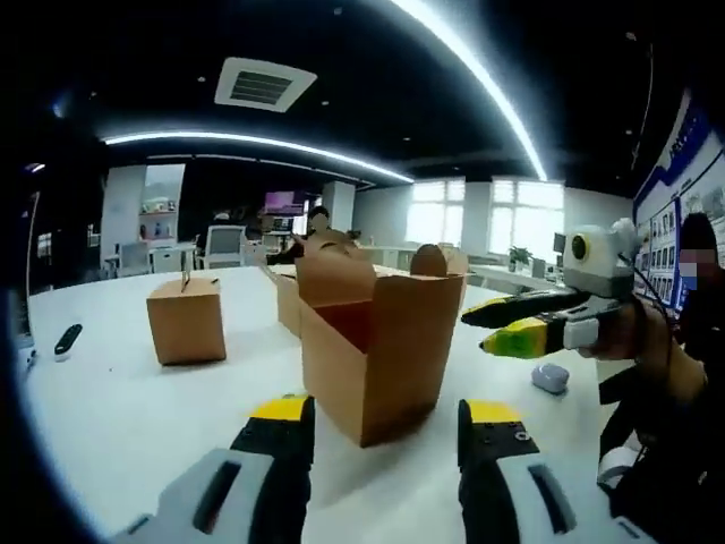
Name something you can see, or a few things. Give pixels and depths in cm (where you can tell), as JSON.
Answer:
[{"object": "white table", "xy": [113, 408]}, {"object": "open brown paper box", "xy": [374, 346], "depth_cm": 13.5}, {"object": "black remote", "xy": [68, 338]}]

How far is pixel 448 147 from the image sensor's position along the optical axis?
10.948 ft

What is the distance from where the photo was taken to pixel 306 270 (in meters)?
0.219

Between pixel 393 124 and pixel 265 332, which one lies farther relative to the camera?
pixel 393 124

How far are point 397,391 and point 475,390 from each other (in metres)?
0.126

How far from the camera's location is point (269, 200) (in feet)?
9.575

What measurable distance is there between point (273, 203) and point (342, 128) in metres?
1.502

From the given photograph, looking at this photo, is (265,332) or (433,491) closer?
(433,491)

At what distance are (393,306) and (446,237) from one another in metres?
5.186

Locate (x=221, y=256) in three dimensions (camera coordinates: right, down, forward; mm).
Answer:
(-1692, -363, 2128)

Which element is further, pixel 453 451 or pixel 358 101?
pixel 358 101

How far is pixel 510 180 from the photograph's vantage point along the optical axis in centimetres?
384.3

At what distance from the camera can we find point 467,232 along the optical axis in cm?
460.7

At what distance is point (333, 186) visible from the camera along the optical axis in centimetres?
585.8

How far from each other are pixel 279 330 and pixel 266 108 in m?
2.896

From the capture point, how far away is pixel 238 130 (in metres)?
2.538

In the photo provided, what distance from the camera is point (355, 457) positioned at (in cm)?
14.2

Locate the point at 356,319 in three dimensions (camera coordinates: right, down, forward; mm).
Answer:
(-25, 29, 245)
